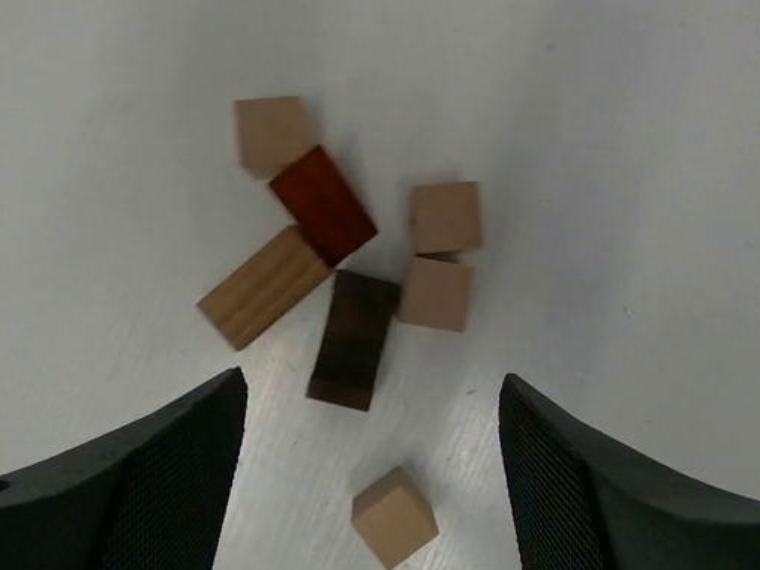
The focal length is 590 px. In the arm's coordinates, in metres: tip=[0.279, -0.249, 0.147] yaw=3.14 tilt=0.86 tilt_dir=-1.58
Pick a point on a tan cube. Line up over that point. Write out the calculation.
Tan cube: pixel (391, 515)
Going straight down, the gripper lands at: (378, 348)
Error right in the picture ≈ 0.006 m
Error up in the picture ≈ -0.074 m
Picture right, in the arm's axes = (cos(yaw), sin(yaw)) = (cos(3.14), sin(3.14)) = (-1.000, 0.002)
Picture up, in the arm's axes = (-sin(yaw), cos(yaw)) = (-0.002, -1.000)
Move = error right × picture right + error up × picture up = 0.006 × (-1.000, 0.002) + (-0.074) × (-0.002, -1.000) = (-0.006, 0.074) m
New position = tip + move = (0.279, -0.249) + (-0.006, 0.074) = (0.273, -0.175) m
Distance to move = √((-0.006)² + 0.074²) = 0.074 m
Lined up before the move (within 0.02 m)? 0.074 ≥ 0.02, so no
